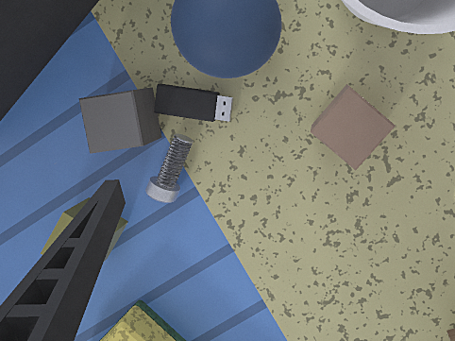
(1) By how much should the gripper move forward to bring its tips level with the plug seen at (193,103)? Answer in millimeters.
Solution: 144 mm in the pointing direction.
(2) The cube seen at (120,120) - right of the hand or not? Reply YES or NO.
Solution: NO
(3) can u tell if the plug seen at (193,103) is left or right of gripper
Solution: Confirmed: left.
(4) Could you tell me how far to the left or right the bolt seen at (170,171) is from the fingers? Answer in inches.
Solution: Maybe 2.7 in to the left.
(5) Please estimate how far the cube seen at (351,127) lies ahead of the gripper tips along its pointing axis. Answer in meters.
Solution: 0.112 m along the approach axis.
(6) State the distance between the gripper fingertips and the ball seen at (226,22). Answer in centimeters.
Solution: My estimate: 12.1 cm.
